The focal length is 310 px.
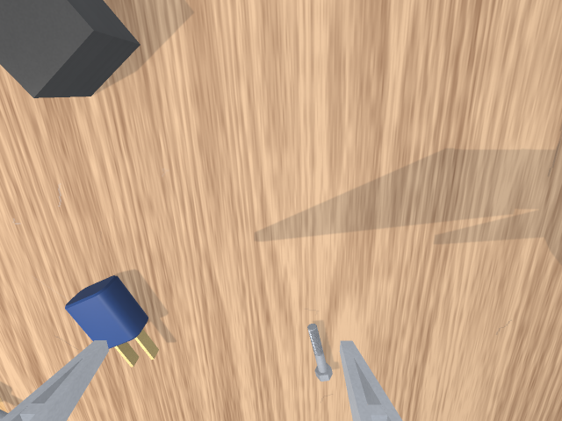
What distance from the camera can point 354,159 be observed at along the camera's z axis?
13.0 cm

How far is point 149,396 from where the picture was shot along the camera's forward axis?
0.185 m

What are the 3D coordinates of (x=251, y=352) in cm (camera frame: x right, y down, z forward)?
(-1.6, 7.7, 17.0)

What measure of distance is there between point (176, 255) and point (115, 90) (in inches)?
2.97

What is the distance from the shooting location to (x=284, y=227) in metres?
0.143

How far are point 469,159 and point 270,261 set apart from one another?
0.097 m

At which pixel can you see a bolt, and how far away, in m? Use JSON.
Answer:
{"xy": [322, 366], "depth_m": 0.163}

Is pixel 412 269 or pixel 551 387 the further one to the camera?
pixel 551 387

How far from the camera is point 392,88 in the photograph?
12.0 cm

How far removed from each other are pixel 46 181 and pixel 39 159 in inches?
0.40

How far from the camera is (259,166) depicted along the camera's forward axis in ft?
0.436

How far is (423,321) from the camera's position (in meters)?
0.158

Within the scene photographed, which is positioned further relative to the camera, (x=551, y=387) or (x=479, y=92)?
(x=551, y=387)

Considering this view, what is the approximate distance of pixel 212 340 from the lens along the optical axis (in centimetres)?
16.8

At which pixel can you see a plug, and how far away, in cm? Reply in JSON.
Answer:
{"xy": [112, 317], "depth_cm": 14.4}

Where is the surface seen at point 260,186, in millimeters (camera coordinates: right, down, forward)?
(-9, -10, 136)

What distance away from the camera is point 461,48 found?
114 millimetres

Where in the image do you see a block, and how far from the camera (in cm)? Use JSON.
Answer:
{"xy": [61, 46], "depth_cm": 9.2}

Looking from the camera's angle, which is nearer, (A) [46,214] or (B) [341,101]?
(B) [341,101]

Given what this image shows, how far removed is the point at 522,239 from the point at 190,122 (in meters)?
0.153
